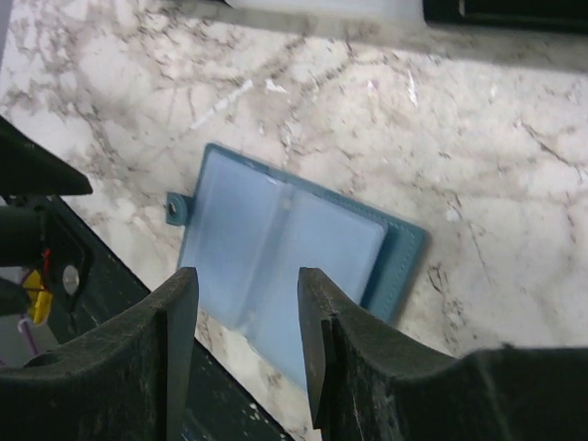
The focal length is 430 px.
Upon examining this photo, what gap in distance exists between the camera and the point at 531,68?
17.7 cm

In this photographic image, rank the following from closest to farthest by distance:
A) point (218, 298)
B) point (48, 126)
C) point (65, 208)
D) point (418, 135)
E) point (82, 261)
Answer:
point (418, 135) < point (218, 298) < point (82, 261) < point (65, 208) < point (48, 126)

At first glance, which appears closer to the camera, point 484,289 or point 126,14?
point 484,289

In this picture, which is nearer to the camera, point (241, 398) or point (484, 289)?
point (484, 289)

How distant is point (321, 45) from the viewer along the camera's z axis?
23.9cm

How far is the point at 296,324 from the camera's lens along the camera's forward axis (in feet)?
0.762

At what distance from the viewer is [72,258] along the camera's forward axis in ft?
1.306

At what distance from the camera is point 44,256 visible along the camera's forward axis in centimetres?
42.5

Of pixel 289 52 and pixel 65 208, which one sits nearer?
pixel 289 52

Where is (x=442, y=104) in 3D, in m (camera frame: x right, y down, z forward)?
(0.067, -0.053, 0.199)

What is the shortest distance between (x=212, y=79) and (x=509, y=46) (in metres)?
0.184

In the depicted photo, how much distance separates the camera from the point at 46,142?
45.8 centimetres

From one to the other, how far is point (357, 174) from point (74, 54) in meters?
0.352

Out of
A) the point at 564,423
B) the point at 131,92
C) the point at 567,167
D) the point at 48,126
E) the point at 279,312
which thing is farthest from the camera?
the point at 48,126

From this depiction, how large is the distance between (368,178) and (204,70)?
0.153m

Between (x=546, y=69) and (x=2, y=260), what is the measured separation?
17.83 inches

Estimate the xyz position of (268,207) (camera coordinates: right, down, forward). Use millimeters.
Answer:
(-15, -7, 249)

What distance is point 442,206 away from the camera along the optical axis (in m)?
0.197

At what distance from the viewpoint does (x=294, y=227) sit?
23.8 centimetres

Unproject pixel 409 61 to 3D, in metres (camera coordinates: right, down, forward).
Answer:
(0.055, -0.076, 0.209)

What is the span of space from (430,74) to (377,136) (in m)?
0.037

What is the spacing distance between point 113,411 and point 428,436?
4.7 cm

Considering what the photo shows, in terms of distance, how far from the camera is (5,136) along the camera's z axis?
214 mm
